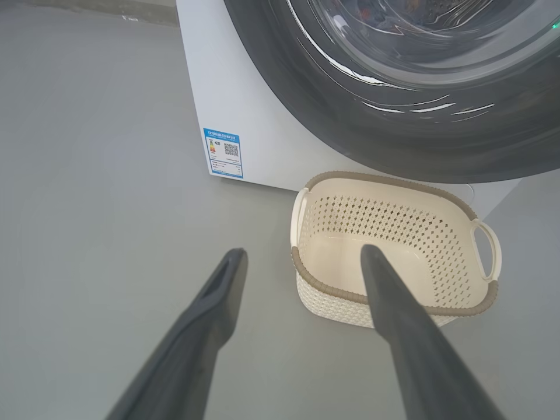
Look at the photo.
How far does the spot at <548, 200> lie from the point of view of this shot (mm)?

626 mm

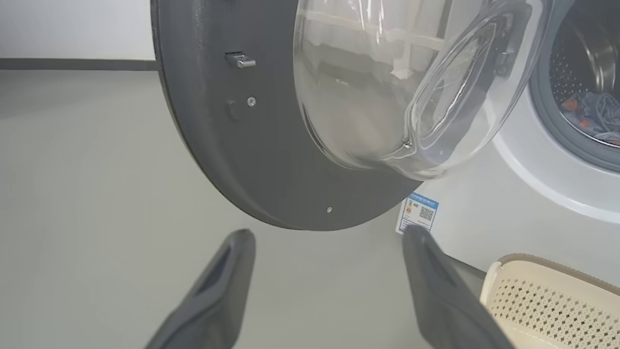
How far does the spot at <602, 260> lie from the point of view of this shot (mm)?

553 mm

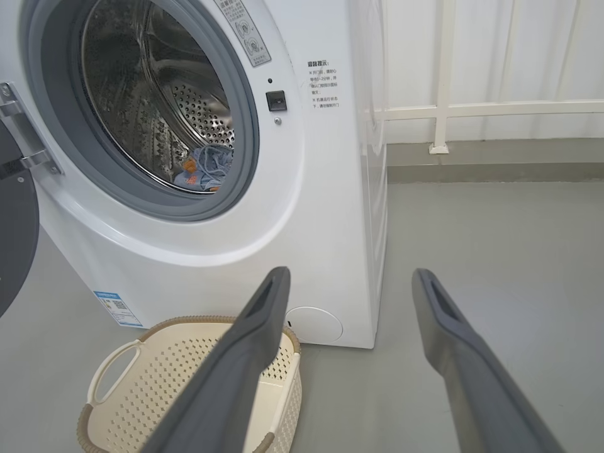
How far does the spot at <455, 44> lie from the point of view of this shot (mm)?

950 mm

